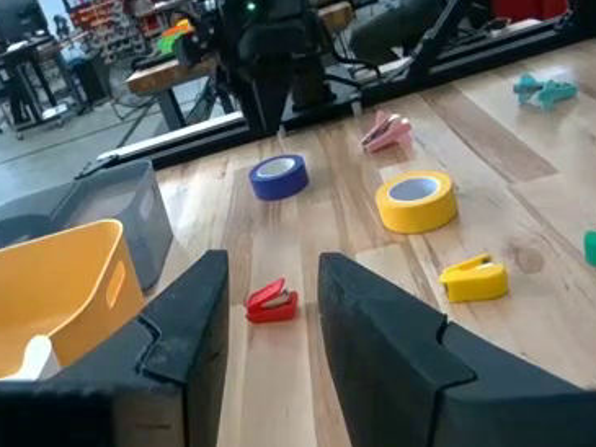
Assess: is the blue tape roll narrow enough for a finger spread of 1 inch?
No.
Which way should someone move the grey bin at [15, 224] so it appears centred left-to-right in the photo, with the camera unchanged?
Right.
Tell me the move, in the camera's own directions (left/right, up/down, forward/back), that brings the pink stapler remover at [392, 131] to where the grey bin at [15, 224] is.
Left by 17.0 inches; down by 4.2 inches; forward by 1.0 inches.
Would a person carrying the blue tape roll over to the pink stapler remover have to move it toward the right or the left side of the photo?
Right.
